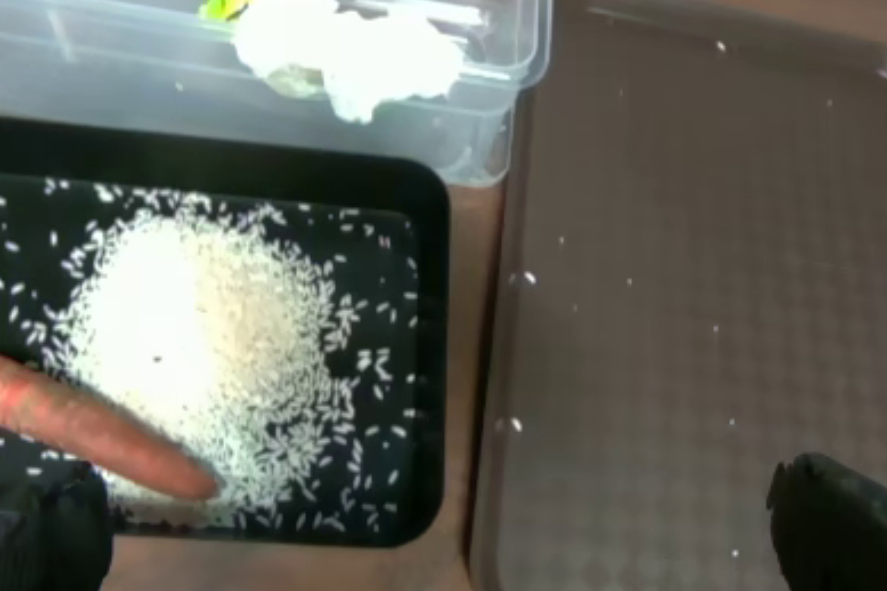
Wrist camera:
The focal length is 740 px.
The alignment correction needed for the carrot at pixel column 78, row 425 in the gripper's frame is 6 inches to the left and 5 inches down.
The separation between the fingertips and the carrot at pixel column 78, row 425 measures 11 inches.
